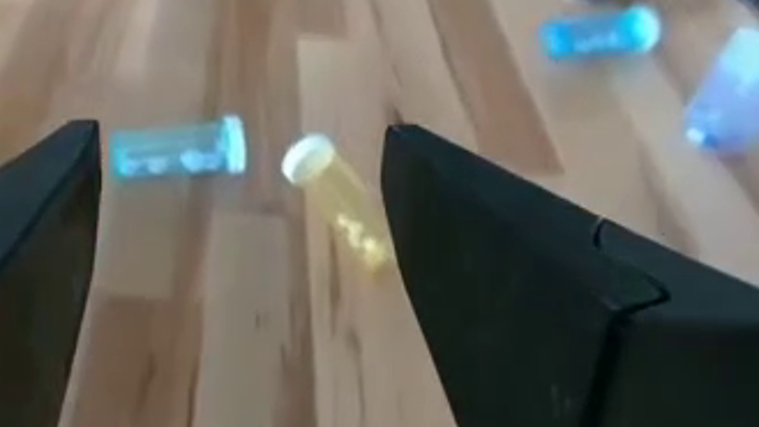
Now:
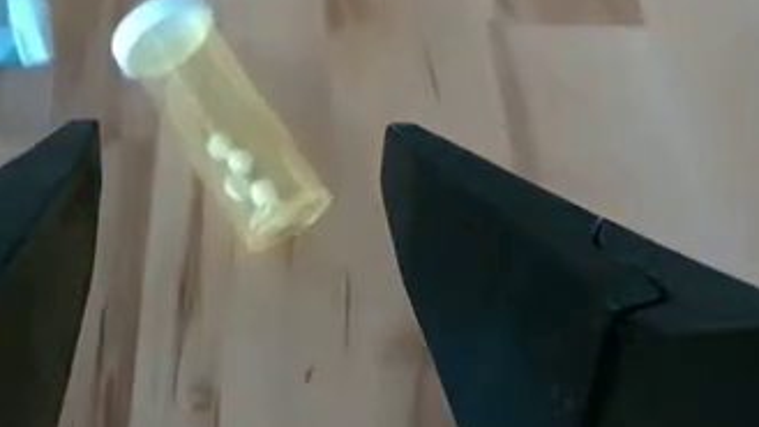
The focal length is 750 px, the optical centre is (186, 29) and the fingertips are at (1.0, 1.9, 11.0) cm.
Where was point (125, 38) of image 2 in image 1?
[291, 160]
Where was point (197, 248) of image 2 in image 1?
[336, 271]
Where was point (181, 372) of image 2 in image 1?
[336, 331]
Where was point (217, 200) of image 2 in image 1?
[344, 248]
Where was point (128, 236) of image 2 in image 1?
[298, 267]
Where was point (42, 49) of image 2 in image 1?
[241, 164]
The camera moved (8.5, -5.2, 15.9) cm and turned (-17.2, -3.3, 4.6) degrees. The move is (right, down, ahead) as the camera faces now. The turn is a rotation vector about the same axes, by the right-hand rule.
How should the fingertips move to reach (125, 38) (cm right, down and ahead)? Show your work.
Match in image 1: (291, 160)
Lens distortion: small
Without the rotation = (291, 160) rotated by (17.2, 3.3, -4.6) degrees = (336, -77)
Disparity in x = 336 - 125 = 211 px
Pixels from centre = 336 - 186 = 150 px
Depth = (focal length × move right - pixels from centre × move ahead) / disparity = (750 × 8.5 - 150 × 15.9) / 211 = (6375 - 2385) / 211 = 3990 / 211 = 18.9 cm
Right of the camera = (x - centre x) × depth / focal length = (125 - 186) × 18.9 / 750 = -1.5 cm
Down from the camera = (y - centre y) × depth / focal length = (38 - 29) × 18.9 / 750 = 0.2 cm
Offset = (right, down, depth) - fingertips = (-1.5, 0.2, 18.9) - (1.0, 1.9, 11.0) = (-2.5, -1.7, 7.9) cm
Between the fingers? no
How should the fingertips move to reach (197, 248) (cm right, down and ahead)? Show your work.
Match in image 1: (336, 271)
Lens distortion: small
Without the rotation = (336, 271) rotated by (17.2, 3.3, -4.6) degrees = (383, 26)
Disparity in y = 26 - 248 = -222 px
Pixels from centre = 26 - 29 = -3 px
Depth = (focal length × move down - pixels from centre × move ahead) / disparity = (750 × (-5.2) - (-3) × 15.9) / (-222) = (-3900 - (-47.7)) / (-222) = -3852.3 / (-222) = 17.4 cm
Right of the camera = (x - centre x) × depth / focal length = (197 - 186) × 17.4 / 750 = 0.3 cm
Down from the camera = (y - centre y) × depth / focal length = (248 - 29) × 17.4 / 750 = 5.1 cm
Offset = (right, down, depth) - fingertips = (0.3, 5.1, 17.4) - (1.0, 1.9, 11.0) = (-0.7, 3.2, 6.4) cm
Between the fingers? no
